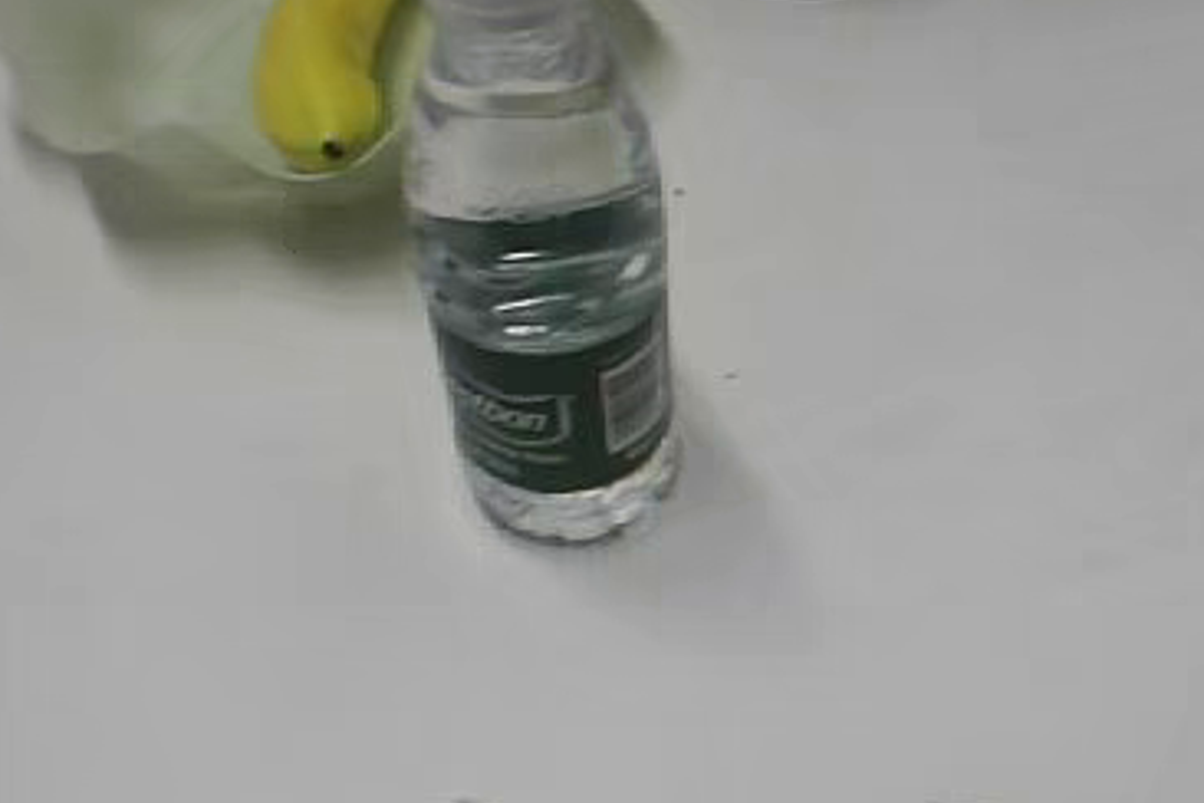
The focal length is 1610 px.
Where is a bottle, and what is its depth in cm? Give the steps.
Position in the image: (534, 182)
Opposite edges: (414, 220), (659, 193)
Size in pixels = √((659 - 414)² + (220 - 193)²) = 246 px
True size ≈ 5.4 cm
Depth = focal length · true size / size in pixels = 1610 · 5.4 / 246 = 35.3 cm
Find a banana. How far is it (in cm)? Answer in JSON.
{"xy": [314, 77], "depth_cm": 45.5}
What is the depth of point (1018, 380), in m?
0.451
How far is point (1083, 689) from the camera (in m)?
0.391
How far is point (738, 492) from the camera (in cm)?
43.1
